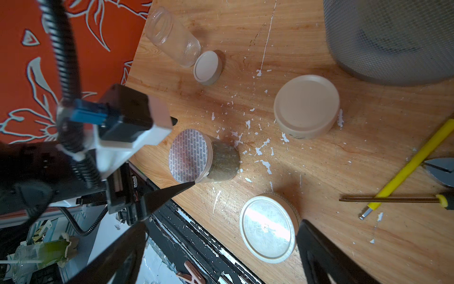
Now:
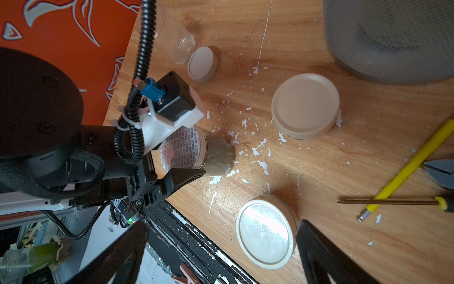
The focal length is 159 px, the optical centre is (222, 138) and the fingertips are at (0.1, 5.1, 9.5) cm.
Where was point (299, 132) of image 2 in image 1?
[300, 130]
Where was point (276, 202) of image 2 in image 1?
[279, 199]
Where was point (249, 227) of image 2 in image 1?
[252, 223]
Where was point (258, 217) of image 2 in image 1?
[261, 213]
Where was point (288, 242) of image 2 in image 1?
[289, 237]
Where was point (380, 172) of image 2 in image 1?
[381, 170]
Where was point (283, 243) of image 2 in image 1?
[285, 238]
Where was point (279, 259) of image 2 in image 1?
[281, 253]
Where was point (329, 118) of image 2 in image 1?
[329, 117]
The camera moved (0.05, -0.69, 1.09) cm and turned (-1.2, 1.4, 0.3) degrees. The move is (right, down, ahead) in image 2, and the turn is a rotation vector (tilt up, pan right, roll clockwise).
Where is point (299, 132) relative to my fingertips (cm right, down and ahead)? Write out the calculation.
In image 1: (300, 130)
Lens distortion: small
Corrected for the turn = (300, 130) rotated by (1.2, -1.4, -0.3) degrees = (295, 126)
Disparity in y = 126 - 132 = -6 px, too small to triangulate
Depth by eye ≈ 20.7 cm
Right of the camera = (x - centre x) * depth / focal length = (299 - 222) * 20.7 / 159 = 10.0 cm
Down from the camera = (y - centre y) * depth / focal length = (132 - 138) * 20.7 / 159 = -0.8 cm
Offset = (right, down, depth) - fingertips = (10.0, -0.8, 20.7) - (0.1, 5.1, 9.5) = (9.9, -5.9, 11.2) cm
Between the fingers? no
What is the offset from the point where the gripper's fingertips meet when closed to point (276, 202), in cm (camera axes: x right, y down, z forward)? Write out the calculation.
In image 1: (279, 199)
Lens distortion: small
Corrected for the turn = (279, 199) rotated by (1.2, -1.4, -0.3) degrees = (275, 194)
Disparity in y = 194 - 202 = -8 px, too small to triangulate
Depth by eye ≈ 21.9 cm
Right of the camera ≈ 7.5 cm
Down from the camera ≈ 8.3 cm
Offset = (right, down, depth) - fingertips = (7.5, 8.3, 21.9) - (0.1, 5.1, 9.5) = (7.4, 3.2, 12.4) cm
Between the fingers? no
